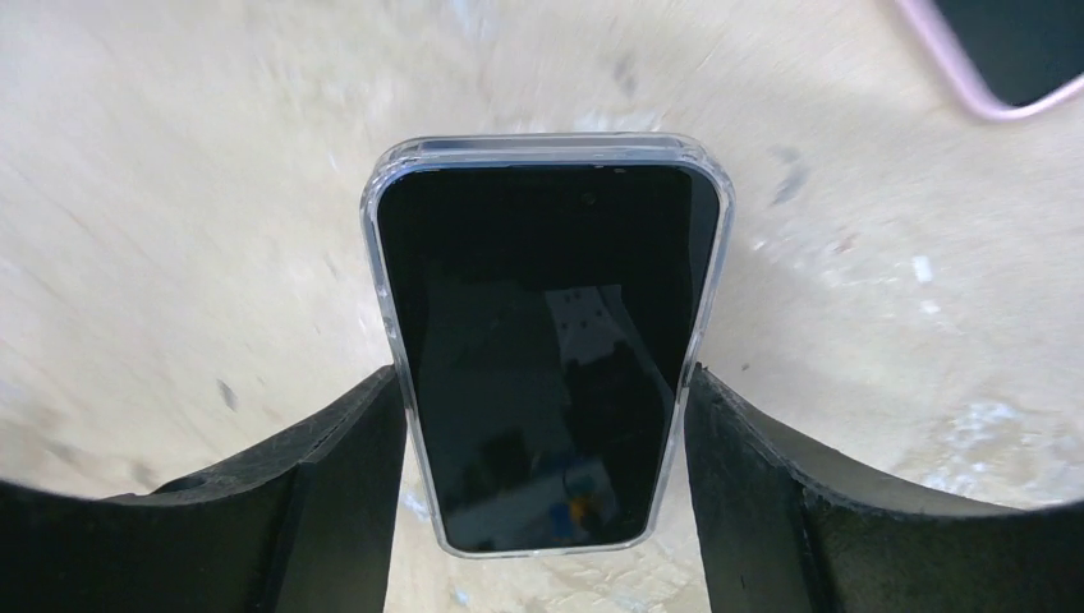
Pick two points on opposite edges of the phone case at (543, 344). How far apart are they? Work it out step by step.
True size ≈ 7.3 cm
Endpoints: (392, 348), (700, 341)
Size in pixels = √((700 - 392)² + (348 - 341)²) = 308 px
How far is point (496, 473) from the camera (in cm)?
15.9
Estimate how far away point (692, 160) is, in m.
0.11
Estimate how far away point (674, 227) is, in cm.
11.5
